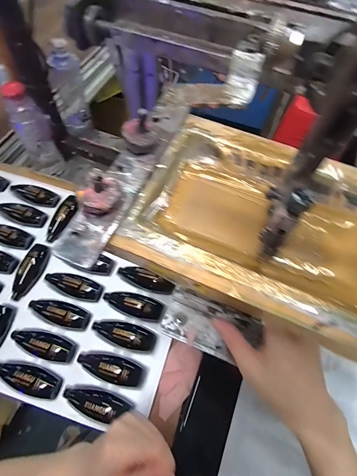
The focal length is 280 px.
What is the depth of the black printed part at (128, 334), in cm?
43.7
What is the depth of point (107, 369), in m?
0.401
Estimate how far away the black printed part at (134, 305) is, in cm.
46.0
